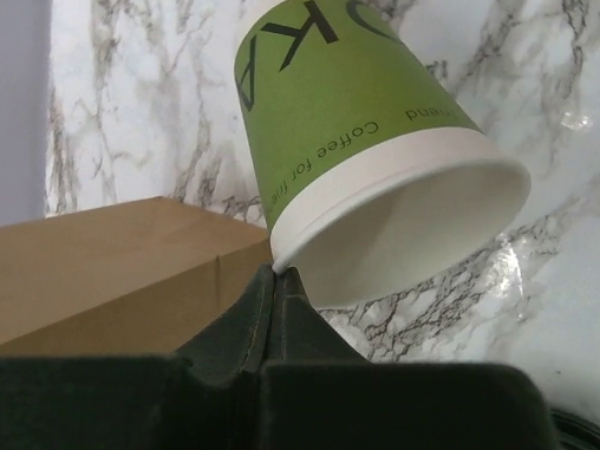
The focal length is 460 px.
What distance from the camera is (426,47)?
228 mm

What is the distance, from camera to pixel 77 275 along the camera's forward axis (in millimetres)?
222

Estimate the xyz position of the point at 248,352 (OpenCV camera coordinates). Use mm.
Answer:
(-9, 23, 82)

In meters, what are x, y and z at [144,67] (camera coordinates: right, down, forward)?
(-0.118, -0.120, 0.349)

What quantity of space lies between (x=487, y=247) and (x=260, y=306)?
16.1 centimetres

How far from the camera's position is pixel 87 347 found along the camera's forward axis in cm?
19.4

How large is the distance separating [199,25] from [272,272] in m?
0.234

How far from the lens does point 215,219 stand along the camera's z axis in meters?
0.324

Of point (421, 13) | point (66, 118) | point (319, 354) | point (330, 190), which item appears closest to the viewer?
point (319, 354)

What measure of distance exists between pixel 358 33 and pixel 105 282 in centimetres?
15.7

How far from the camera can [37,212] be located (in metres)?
0.489

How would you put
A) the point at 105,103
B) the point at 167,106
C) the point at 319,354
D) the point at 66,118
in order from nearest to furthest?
the point at 319,354 < the point at 167,106 < the point at 105,103 < the point at 66,118

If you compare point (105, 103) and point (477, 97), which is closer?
point (477, 97)

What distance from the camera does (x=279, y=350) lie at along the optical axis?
0.272 feet

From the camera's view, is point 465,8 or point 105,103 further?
point 105,103

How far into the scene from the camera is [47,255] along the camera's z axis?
242 millimetres

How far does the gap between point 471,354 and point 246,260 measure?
0.138 metres

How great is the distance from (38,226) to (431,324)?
23.9 centimetres

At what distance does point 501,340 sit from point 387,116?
0.160 m

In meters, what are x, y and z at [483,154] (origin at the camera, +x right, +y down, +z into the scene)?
(0.049, -0.019, 0.124)

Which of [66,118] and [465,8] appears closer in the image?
[465,8]

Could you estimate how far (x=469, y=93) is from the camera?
0.222m

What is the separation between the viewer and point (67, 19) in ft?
1.287
